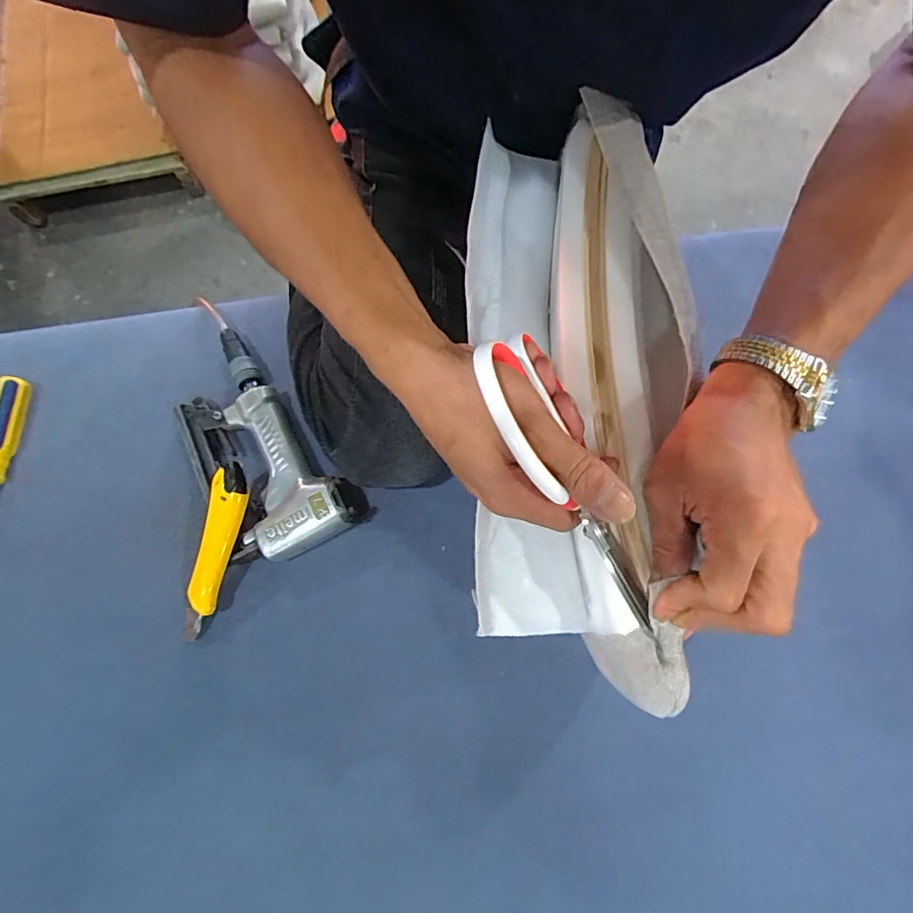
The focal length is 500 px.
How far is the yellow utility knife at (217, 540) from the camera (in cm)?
46.4
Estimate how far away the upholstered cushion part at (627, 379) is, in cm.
33.4
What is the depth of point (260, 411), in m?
0.480
